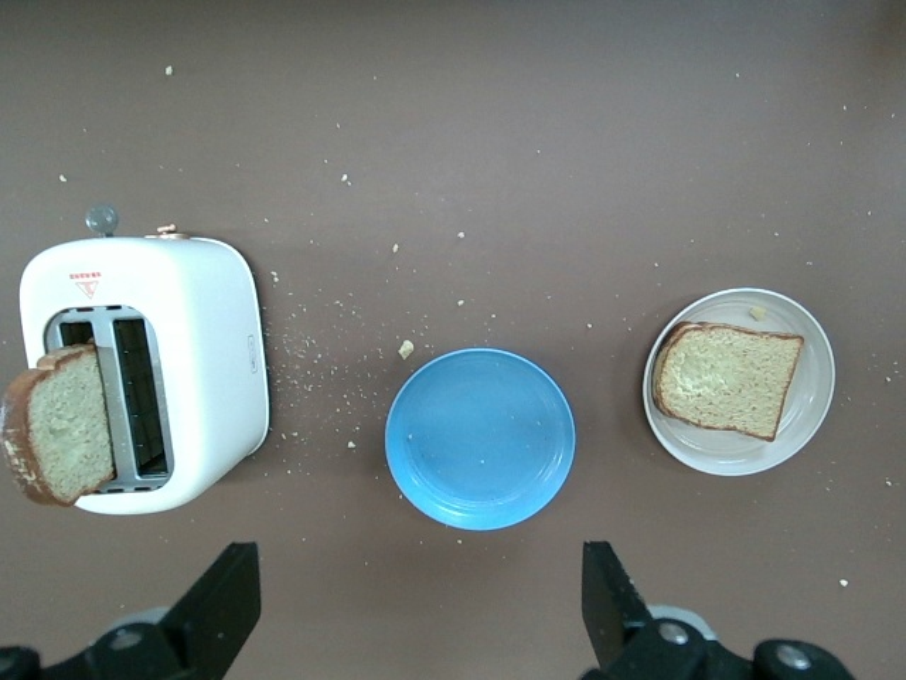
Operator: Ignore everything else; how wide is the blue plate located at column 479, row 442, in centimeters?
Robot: roughly 19.8 cm
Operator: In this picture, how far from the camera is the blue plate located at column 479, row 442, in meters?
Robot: roughly 0.589 m
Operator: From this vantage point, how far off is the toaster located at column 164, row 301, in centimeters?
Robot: roughly 41.2 cm
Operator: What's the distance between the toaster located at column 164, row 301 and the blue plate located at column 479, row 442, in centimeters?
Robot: roughly 33.1 cm
